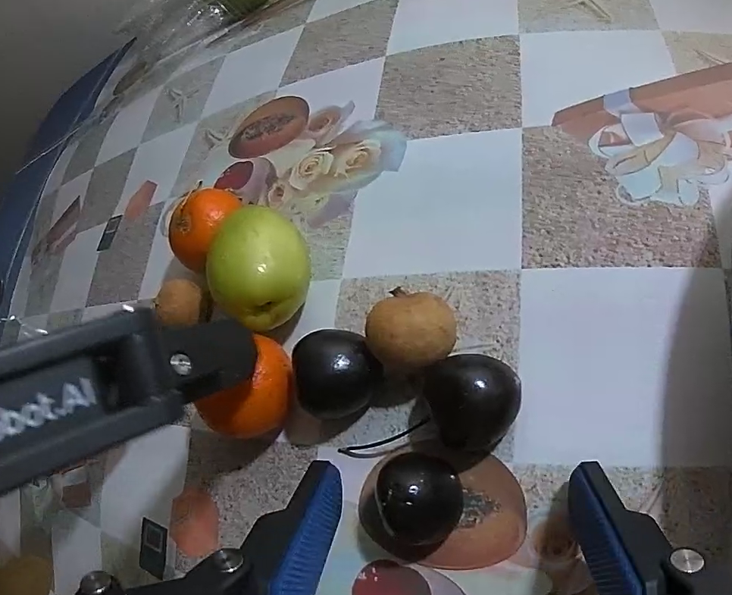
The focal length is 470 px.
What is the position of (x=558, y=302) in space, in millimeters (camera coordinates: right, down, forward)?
(60, 1, 136)

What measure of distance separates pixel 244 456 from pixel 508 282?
117 millimetres

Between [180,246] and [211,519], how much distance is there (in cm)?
11.3

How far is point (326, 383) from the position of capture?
14.0 cm

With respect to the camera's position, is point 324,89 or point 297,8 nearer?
point 324,89

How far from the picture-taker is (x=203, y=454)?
178mm

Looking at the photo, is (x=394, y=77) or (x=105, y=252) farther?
(x=105, y=252)

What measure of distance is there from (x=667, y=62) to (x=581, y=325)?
128 mm

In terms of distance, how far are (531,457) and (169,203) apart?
237mm

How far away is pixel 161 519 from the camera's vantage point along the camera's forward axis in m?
0.177

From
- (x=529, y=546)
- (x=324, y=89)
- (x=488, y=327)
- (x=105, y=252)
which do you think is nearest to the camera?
(x=529, y=546)

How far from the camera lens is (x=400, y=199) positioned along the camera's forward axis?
178 millimetres

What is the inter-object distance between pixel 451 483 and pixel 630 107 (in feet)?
0.500

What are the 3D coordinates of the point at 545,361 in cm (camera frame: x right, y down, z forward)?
(5.4, 1.9, 13.1)

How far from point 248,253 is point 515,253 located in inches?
3.57

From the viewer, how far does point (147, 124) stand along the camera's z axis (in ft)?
1.041

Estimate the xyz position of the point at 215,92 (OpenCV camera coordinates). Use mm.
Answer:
(-106, -140, 284)

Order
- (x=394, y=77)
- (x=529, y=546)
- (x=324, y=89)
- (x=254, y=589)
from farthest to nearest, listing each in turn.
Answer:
(x=324, y=89)
(x=394, y=77)
(x=529, y=546)
(x=254, y=589)

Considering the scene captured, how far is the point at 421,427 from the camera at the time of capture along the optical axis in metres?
0.142

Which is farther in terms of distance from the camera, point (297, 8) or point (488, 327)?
point (297, 8)

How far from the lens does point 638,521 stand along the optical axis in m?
0.074

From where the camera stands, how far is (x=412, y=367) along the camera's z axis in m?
0.134

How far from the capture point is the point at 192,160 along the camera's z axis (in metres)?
0.263
